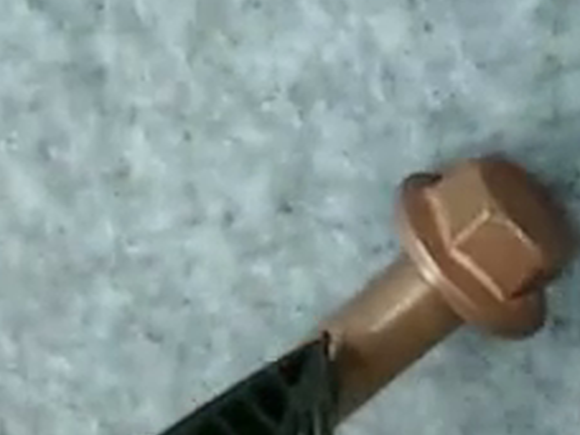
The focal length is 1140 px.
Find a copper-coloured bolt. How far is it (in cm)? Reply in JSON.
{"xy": [487, 237], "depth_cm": 11.0}
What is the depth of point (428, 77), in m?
0.12
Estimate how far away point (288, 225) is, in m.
0.13
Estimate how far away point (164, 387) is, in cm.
13.6
